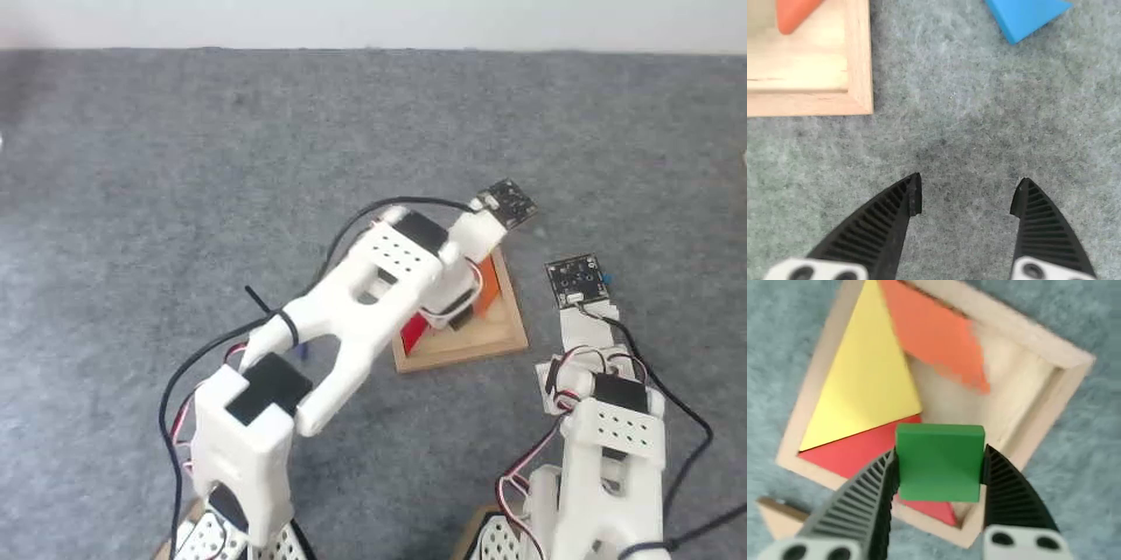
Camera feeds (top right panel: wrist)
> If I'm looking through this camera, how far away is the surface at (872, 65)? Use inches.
5.1 inches
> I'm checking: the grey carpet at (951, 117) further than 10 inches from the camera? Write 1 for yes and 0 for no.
0
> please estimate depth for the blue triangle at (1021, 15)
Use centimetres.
12.8 centimetres
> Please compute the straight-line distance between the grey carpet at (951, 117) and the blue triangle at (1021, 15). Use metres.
0.060 metres
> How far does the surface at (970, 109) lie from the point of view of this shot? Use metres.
0.138 metres
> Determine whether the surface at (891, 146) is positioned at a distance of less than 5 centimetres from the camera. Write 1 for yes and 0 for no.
0
